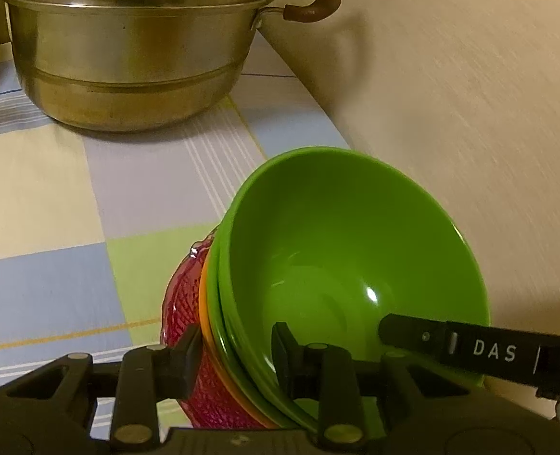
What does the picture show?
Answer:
A black gripper is in front of a tilted stack of colourful bowls on a checked tablecloth, with a metal pot behind them and a plain wall to the right.
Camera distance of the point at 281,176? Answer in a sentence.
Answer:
The estimated depth of the point at 281,176 from the camera is 6.9 inches.
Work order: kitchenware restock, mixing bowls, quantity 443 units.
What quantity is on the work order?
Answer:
The work order lists 443 units.
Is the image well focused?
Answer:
It is reasonably sharp overall, though a little soft and grainy.
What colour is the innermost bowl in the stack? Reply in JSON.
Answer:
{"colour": "green"}
